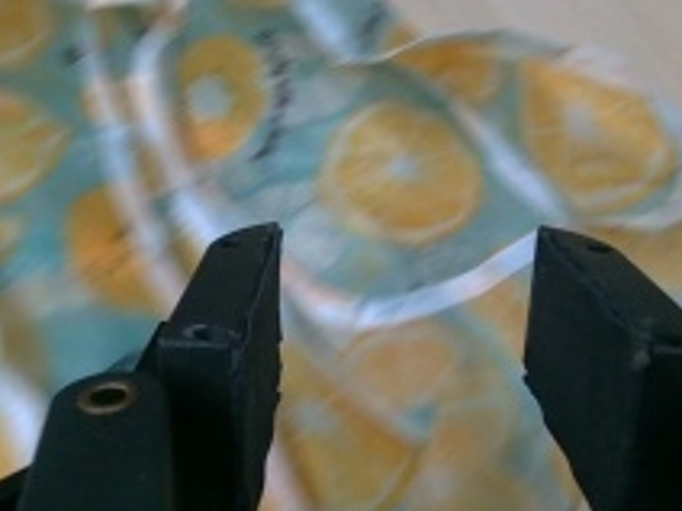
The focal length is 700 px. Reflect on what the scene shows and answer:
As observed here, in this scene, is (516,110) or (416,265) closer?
(416,265)

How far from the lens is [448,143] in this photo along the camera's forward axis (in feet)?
0.720

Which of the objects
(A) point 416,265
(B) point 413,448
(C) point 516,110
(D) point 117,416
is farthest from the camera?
(C) point 516,110

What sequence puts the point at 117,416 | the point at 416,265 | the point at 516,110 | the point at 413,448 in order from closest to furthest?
the point at 117,416
the point at 413,448
the point at 416,265
the point at 516,110

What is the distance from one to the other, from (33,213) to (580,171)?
0.540 ft

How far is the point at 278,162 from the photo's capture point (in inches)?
8.59

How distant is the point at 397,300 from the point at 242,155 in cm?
6.8

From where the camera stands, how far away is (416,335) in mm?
190

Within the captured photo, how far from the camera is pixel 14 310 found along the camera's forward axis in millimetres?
166

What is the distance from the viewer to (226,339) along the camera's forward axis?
7.2cm

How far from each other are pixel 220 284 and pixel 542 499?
120mm

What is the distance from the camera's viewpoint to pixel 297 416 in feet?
0.571

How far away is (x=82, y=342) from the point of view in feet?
0.543

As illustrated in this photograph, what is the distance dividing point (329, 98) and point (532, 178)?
0.070 metres

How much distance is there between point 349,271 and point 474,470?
0.063 meters

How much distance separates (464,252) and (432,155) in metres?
0.034

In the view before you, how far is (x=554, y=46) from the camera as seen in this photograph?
251 mm

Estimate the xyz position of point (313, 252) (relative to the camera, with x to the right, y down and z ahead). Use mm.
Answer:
(-8, -1, 202)

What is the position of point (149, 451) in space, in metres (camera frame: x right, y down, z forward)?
(-0.016, 0.017, 0.061)

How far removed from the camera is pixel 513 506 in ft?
0.554

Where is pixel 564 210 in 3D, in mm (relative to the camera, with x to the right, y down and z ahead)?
(70, -14, 218)

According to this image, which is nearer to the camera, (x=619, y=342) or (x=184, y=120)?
(x=619, y=342)

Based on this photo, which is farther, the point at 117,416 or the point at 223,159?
the point at 223,159
